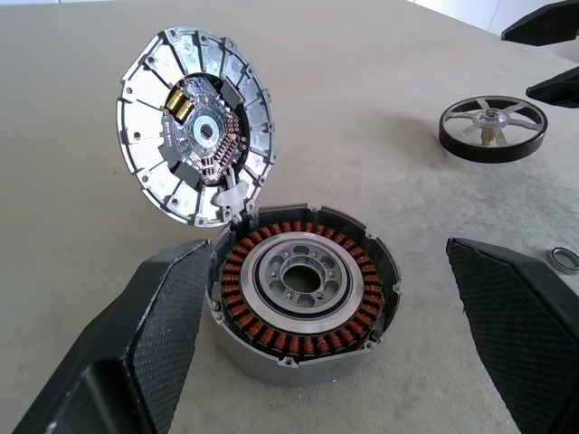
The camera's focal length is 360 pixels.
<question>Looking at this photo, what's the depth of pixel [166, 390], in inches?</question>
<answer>2.8 inches, roughly.</answer>
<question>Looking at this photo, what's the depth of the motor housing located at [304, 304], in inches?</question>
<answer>6.3 inches, roughly.</answer>
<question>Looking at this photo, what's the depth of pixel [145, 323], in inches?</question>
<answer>2.5 inches, roughly.</answer>
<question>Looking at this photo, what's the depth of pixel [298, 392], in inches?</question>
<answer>5.8 inches, roughly.</answer>
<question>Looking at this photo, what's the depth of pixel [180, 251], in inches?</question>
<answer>3.4 inches, roughly.</answer>
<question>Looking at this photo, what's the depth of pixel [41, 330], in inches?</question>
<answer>6.1 inches, roughly.</answer>
